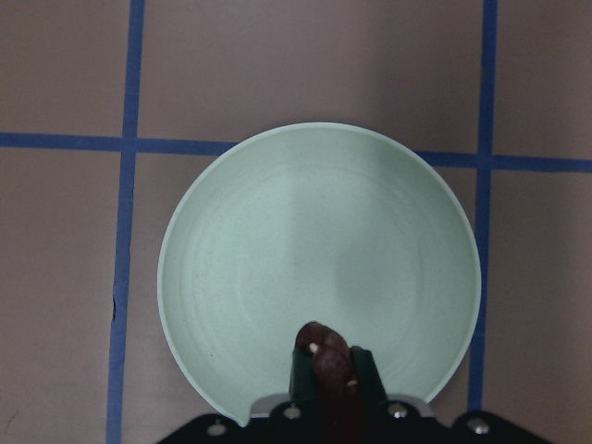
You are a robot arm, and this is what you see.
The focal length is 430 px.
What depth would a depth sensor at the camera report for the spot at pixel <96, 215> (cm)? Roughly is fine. 29
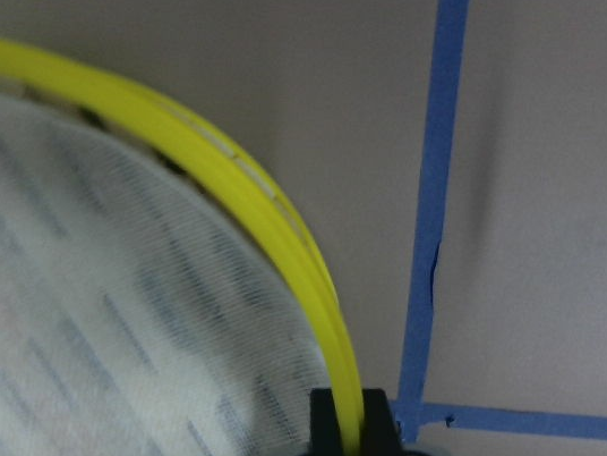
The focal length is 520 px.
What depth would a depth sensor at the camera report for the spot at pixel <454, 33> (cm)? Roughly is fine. 17
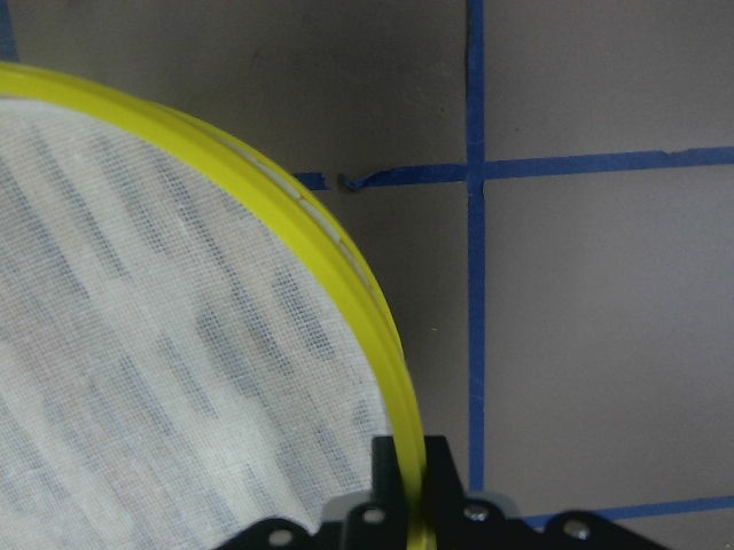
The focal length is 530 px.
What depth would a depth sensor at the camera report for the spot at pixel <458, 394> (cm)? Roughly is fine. 33
